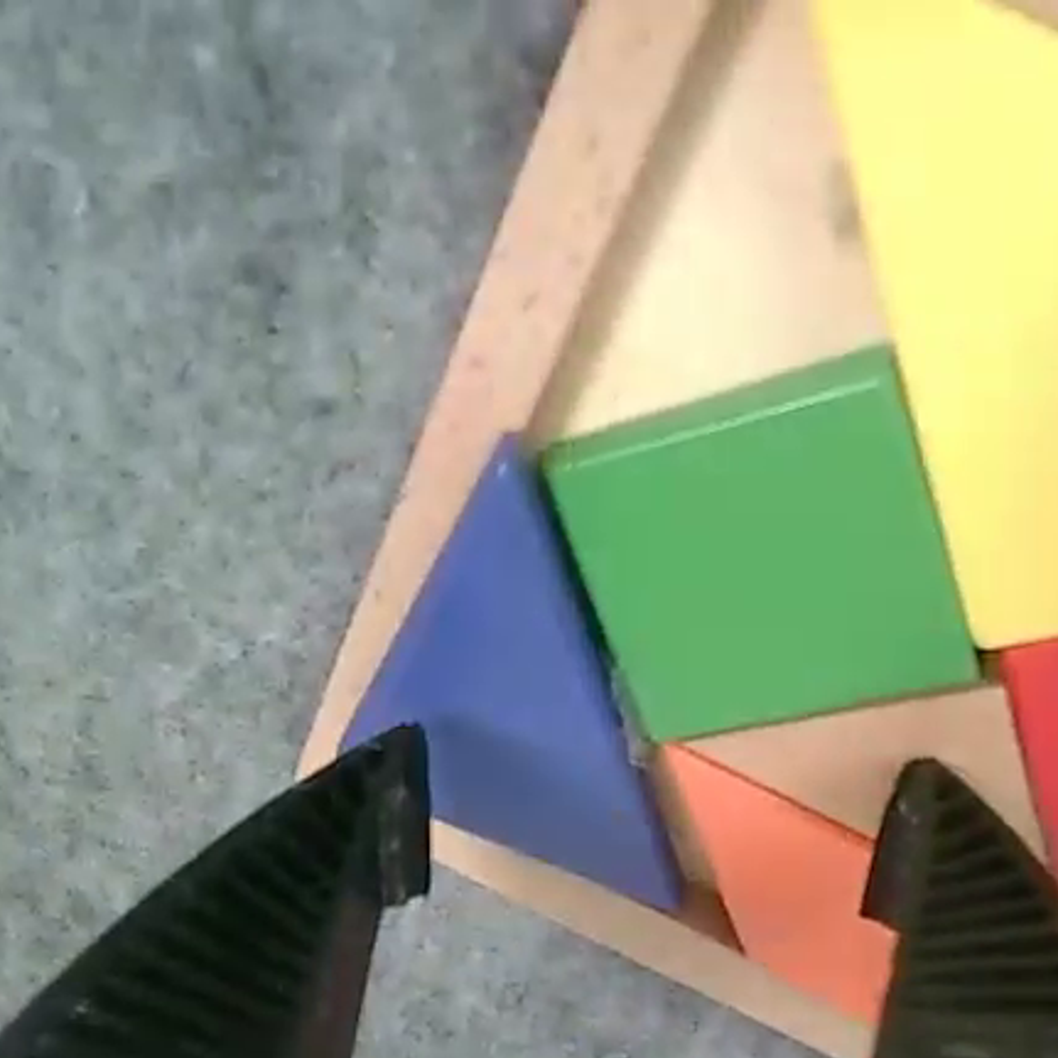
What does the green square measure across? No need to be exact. About 3 cm across.
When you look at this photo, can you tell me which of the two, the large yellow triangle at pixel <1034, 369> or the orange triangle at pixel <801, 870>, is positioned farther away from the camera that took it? The orange triangle is deeper.
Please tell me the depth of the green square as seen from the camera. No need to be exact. Depth: 11 cm.
